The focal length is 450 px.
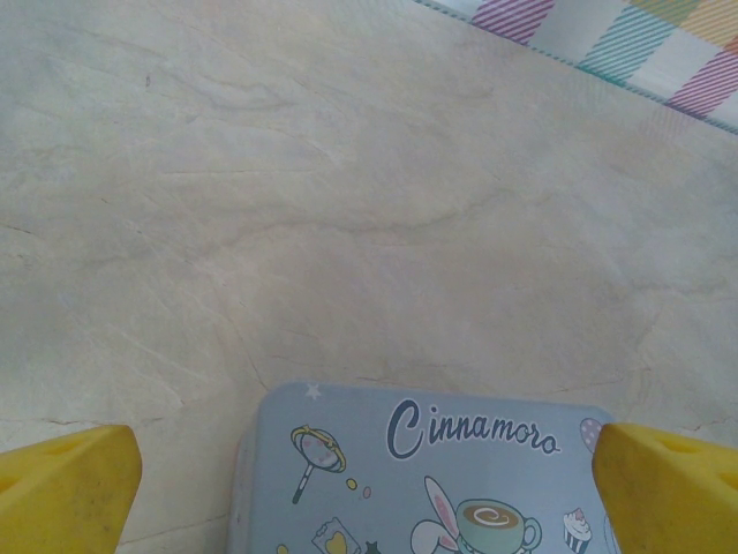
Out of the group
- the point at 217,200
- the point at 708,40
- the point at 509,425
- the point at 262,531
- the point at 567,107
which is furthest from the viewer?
the point at 708,40

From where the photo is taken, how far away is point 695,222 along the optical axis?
1.661 ft

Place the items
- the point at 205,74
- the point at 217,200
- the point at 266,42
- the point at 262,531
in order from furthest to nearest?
the point at 266,42
the point at 205,74
the point at 217,200
the point at 262,531

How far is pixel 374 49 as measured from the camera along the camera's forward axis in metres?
0.44

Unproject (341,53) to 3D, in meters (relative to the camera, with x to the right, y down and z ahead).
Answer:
(-0.019, -0.206, 0.412)

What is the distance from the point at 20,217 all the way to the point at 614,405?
391mm

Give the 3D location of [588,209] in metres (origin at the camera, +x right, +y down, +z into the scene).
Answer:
(0.220, -0.067, 0.437)

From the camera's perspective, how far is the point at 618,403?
32.6 centimetres

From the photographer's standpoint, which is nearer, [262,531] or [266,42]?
[262,531]

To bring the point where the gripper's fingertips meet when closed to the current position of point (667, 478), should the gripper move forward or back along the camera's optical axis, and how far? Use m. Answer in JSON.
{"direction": "back", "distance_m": 0.020}

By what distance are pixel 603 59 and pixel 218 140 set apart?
0.57 meters

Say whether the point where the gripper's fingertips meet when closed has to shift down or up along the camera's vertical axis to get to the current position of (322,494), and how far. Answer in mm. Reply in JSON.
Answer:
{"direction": "down", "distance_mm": 38}

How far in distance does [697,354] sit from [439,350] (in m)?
0.26

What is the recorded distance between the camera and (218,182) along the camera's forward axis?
0.29m

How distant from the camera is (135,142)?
0.28 m

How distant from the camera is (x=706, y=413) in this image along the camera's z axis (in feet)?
1.17

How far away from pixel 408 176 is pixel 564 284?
0.15 m

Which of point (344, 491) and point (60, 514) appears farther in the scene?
point (344, 491)

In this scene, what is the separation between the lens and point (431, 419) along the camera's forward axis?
7.09 inches

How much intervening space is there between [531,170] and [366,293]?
0.24 meters

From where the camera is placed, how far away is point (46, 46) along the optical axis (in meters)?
0.29

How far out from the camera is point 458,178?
0.39 metres

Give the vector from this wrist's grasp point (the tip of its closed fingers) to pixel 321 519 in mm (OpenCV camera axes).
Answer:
(-14, 44, 55)

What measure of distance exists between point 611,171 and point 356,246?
0.34 meters

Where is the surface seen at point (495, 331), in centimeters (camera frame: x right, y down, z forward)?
(9.3, 3.7, 31.6)

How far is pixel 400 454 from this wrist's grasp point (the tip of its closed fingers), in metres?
0.08

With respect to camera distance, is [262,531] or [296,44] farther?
[296,44]
